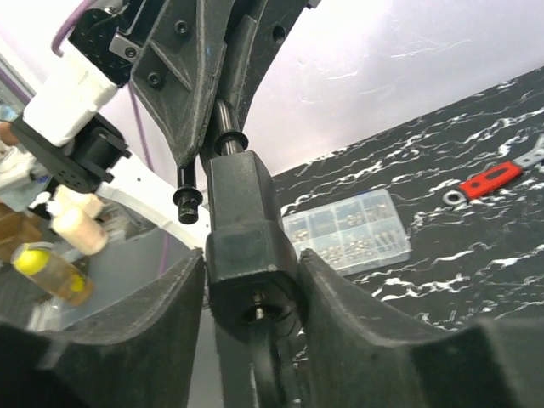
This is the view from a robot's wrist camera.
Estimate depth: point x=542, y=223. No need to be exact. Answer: 22 inches
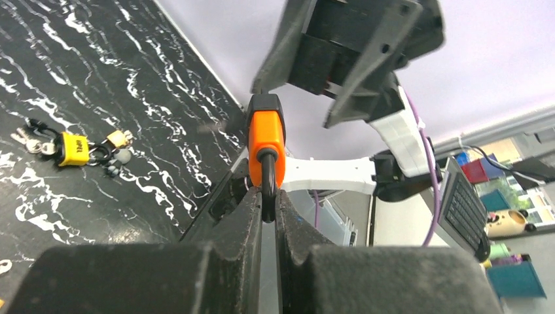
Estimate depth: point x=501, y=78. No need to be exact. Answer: 24 inches
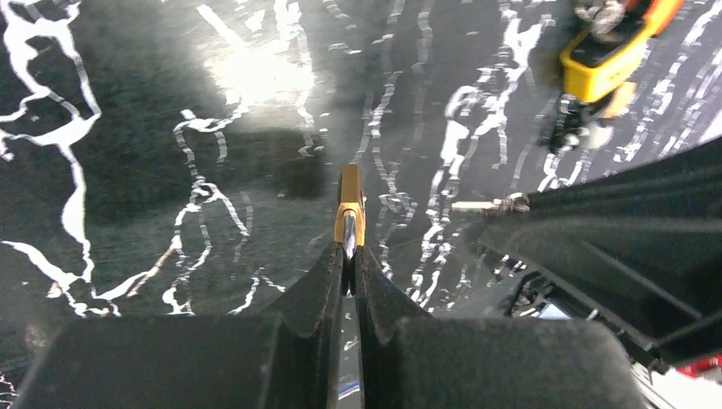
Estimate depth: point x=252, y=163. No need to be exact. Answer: 6 inches
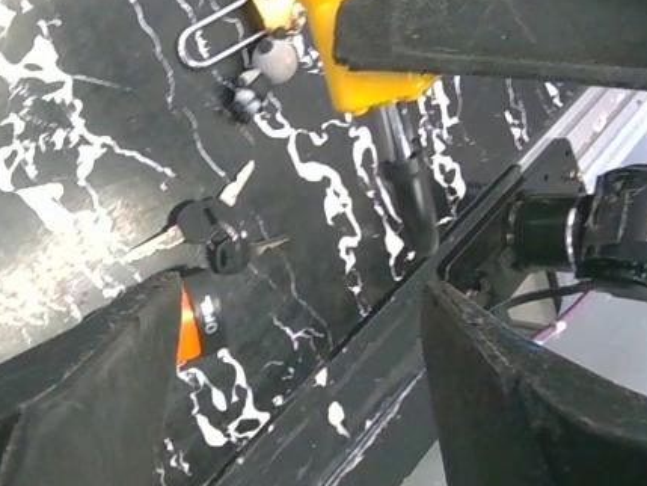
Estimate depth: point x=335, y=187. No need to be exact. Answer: 17 inches
